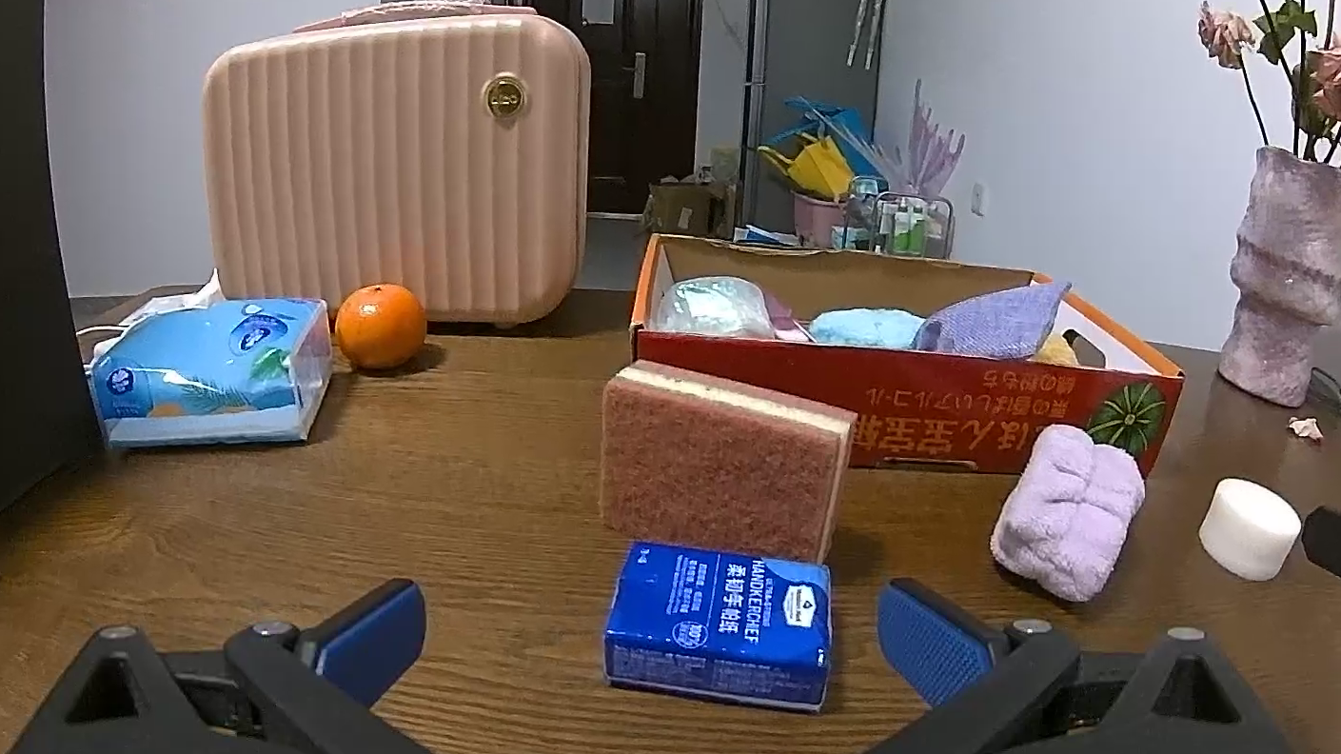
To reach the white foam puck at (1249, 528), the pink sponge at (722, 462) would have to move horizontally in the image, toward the right.
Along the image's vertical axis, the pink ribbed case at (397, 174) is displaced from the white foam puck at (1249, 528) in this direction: up.
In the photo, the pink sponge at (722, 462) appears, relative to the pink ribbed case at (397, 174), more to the right.
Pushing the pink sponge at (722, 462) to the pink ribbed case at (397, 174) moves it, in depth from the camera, farther
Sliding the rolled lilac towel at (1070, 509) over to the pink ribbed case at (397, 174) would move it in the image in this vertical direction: up.
